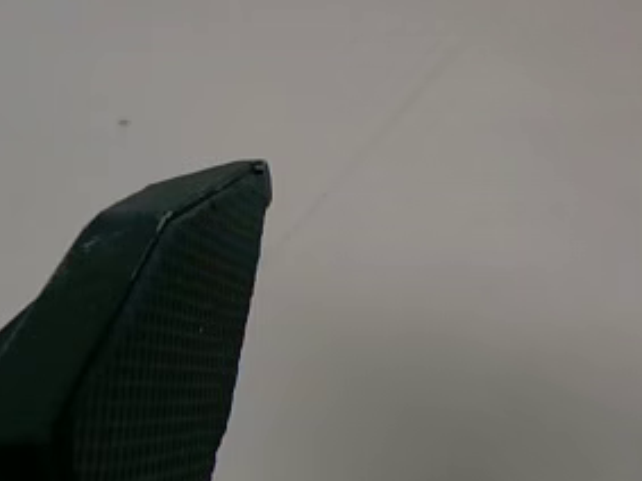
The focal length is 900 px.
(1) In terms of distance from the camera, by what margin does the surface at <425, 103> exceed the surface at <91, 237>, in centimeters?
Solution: 38.7
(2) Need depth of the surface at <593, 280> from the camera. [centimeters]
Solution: 37.2
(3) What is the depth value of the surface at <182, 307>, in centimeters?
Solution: 8.2
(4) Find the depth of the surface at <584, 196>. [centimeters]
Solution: 40.1
